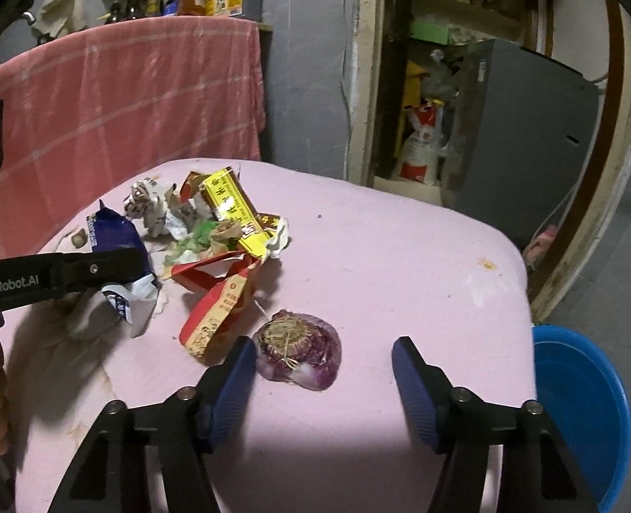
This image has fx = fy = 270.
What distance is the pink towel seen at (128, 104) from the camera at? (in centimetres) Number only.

26.1

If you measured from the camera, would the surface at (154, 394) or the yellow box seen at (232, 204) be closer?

surface at (154, 394)

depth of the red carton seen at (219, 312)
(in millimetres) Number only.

109

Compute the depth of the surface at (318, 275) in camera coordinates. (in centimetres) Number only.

15.7

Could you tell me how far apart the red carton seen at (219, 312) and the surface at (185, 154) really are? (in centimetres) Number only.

41.0

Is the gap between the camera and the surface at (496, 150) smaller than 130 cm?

Yes

